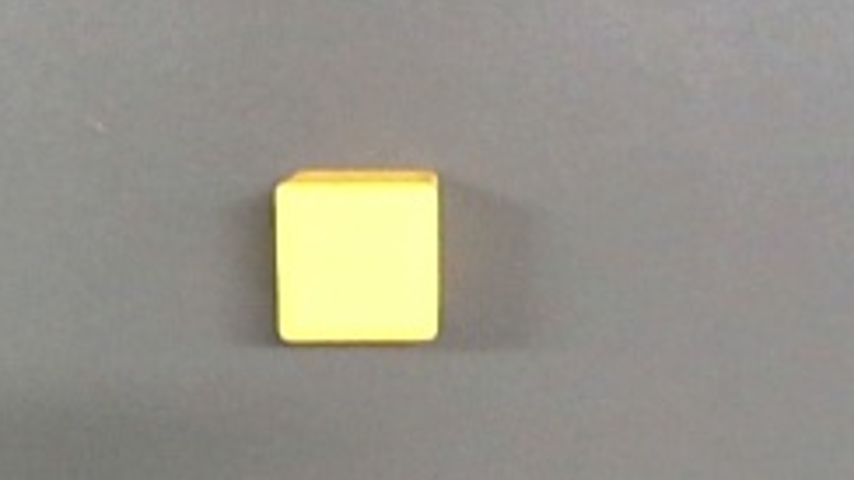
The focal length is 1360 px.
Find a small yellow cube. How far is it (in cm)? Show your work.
Location: (358, 229)
Edge pixels: (357, 169), (357, 341)
Apparent size = 341 - 169 = 172 px
Real size ~ 5.4 cm
Depth = focal length * real size / apparent size = 1360 * 5.4 / 172 = 42.7 cm
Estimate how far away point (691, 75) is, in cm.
46.8
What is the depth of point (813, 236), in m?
0.479
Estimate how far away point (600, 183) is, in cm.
47.2
